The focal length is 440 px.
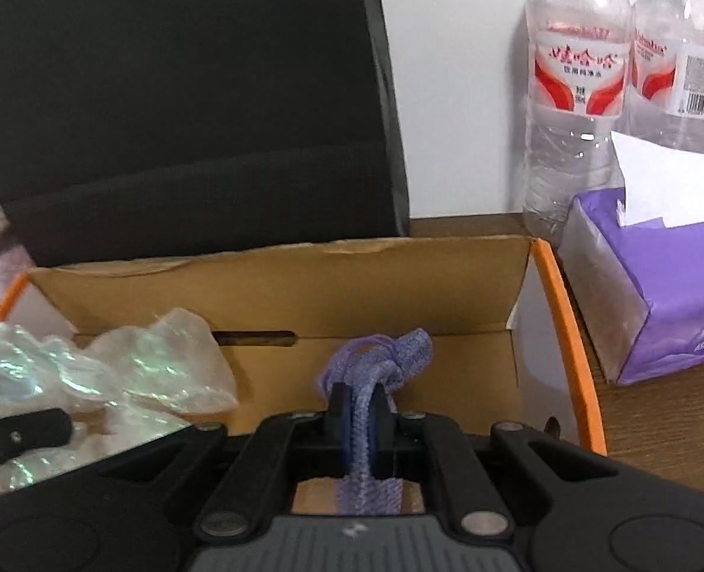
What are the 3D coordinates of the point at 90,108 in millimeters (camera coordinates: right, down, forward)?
(-124, -85, 171)

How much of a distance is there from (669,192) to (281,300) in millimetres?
222

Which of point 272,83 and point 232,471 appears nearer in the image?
point 232,471

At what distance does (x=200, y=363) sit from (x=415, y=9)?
0.795 feet

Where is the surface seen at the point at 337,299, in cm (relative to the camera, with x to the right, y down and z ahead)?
(-0.8, 0.7, 23.7)

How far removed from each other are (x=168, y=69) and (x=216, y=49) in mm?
25

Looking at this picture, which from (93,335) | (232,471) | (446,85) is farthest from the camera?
(93,335)

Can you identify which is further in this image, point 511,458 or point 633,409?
point 633,409

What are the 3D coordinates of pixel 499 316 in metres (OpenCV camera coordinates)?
(0.081, 0.017, 0.234)

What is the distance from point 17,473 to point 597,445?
22.9 cm

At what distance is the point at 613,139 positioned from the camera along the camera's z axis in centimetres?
19.9

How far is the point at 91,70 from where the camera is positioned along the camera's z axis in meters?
0.157

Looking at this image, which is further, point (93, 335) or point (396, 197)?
point (93, 335)

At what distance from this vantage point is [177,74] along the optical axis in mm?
159

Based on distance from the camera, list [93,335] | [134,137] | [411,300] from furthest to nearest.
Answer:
[93,335]
[411,300]
[134,137]

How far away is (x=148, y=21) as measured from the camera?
0.464 ft

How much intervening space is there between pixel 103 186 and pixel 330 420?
0.600ft

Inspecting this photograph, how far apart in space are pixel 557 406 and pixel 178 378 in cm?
17.5

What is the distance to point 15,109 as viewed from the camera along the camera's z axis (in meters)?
0.171

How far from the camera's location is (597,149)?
0.712 feet

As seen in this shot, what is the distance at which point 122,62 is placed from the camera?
0.507 ft

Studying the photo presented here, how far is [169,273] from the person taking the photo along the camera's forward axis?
236 mm

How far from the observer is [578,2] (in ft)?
0.584
